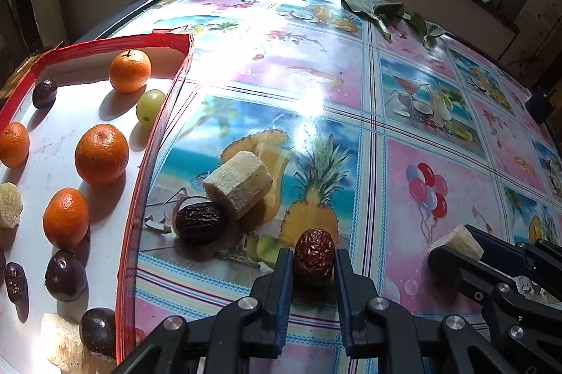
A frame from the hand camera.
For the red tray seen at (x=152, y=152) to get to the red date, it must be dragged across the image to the right.
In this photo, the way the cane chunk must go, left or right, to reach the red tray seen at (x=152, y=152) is left.
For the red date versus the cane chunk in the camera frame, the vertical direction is down.
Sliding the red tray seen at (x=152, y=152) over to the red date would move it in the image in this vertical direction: down.
